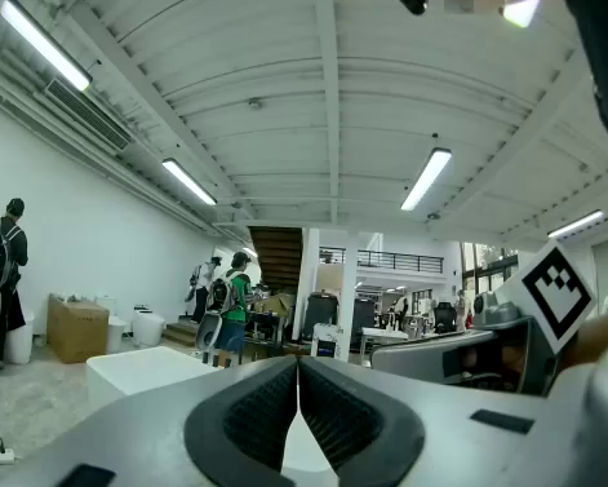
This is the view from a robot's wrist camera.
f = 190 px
How far away does pixel x=136, y=153 sit from the point where this was shot? Answer in m.
=> around 2.31 metres
What is the direct line distance between pixel x=297, y=162 and pixel x=119, y=199? Answer in m.
=> around 2.96 metres
farther from camera: pixel x=195, y=138 or pixel x=231, y=244?
=> pixel x=231, y=244
depth check: pixel x=119, y=199 beyond pixel x=168, y=159? Write 1 for yes and 0 for no.
=> 1
